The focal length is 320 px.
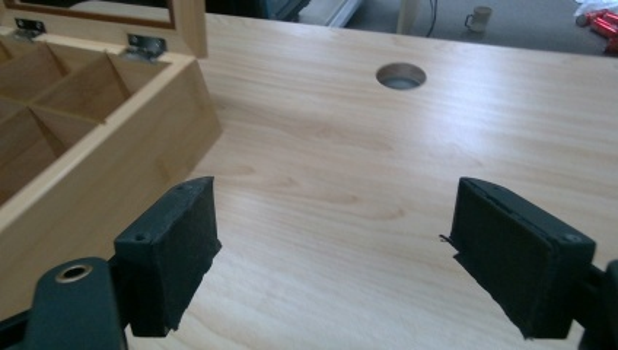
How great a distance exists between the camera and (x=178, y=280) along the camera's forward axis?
2.81 inches

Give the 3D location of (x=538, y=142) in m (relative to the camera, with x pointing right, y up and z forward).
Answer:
(0.181, 0.026, 0.248)

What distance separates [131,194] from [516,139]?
0.947 feet

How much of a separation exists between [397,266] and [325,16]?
195.0 centimetres

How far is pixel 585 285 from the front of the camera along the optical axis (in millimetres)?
61

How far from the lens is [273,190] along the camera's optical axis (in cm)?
23.8

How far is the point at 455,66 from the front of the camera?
324mm

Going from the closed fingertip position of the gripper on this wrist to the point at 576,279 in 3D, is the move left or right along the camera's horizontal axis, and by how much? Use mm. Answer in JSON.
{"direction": "right", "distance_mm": 44}

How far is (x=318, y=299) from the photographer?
184mm

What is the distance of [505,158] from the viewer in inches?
9.44

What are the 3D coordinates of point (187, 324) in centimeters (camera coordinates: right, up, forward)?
(-6.9, -8.6, 18.0)

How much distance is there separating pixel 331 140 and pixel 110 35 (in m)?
0.198

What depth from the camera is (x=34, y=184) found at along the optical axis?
15.6 cm

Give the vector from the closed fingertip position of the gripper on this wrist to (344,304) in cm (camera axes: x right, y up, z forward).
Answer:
(1.2, -6.7, 6.9)

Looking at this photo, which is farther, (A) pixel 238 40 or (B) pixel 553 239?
(A) pixel 238 40

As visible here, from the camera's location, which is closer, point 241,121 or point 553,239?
point 553,239

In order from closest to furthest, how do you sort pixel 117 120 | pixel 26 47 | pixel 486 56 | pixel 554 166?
pixel 117 120
pixel 554 166
pixel 26 47
pixel 486 56

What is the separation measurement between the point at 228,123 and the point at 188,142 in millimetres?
56

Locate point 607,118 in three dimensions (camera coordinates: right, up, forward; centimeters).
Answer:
(24.4, 4.6, 25.8)

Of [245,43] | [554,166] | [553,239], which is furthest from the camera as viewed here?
[245,43]

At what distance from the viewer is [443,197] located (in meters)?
0.222

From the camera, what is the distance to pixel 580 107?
269 mm

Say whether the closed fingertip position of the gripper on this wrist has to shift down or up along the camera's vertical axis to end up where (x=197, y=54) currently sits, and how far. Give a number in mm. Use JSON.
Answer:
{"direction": "up", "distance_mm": 96}

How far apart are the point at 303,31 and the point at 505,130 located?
0.264 meters

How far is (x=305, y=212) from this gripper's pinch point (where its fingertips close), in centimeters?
11.3

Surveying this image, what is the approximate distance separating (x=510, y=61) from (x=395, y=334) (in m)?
0.298
